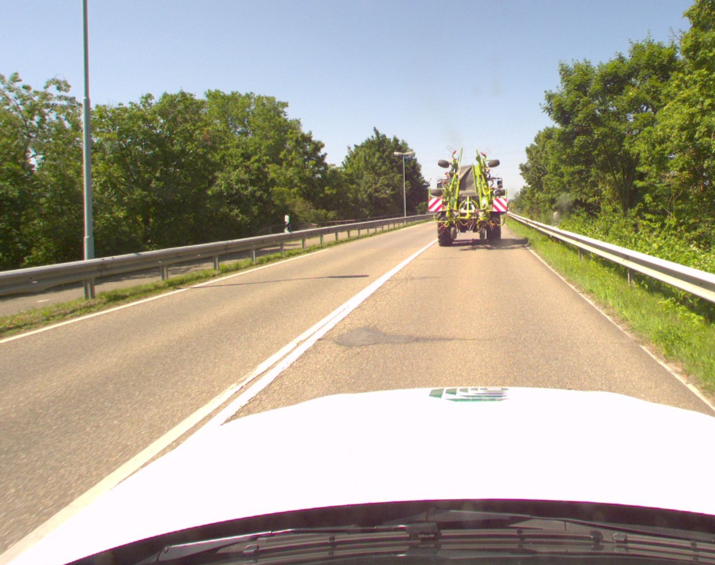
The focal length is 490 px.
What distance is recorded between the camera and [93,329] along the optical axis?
7.22m

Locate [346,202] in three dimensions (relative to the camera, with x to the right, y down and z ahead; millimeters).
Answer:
(-896, -7902, 49885)

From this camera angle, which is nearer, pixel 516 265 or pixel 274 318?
pixel 274 318

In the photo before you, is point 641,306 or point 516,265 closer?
point 641,306

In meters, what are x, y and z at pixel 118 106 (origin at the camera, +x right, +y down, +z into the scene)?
(-8.44, -6.39, 19.21)

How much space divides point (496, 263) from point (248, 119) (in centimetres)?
5464

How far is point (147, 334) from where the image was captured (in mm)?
6802

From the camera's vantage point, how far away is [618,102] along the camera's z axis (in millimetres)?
17156

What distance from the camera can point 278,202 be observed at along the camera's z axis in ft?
133

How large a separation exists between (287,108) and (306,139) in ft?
73.6

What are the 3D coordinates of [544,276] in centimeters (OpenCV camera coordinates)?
(380, -7, 951)

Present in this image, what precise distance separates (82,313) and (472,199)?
12335 millimetres

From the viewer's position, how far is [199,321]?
7.25 meters

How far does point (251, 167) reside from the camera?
35.6m

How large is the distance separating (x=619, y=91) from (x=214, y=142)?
55.8 ft

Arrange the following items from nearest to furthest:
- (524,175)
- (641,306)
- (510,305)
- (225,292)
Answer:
1. (641,306)
2. (510,305)
3. (225,292)
4. (524,175)

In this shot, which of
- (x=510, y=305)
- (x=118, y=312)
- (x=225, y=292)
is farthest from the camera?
(x=225, y=292)

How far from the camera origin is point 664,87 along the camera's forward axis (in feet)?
51.1

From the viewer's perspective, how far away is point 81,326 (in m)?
7.51

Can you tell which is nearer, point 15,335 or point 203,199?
point 15,335

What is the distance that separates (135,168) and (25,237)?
475 cm

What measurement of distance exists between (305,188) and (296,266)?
101ft

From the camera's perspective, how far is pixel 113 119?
18476 millimetres
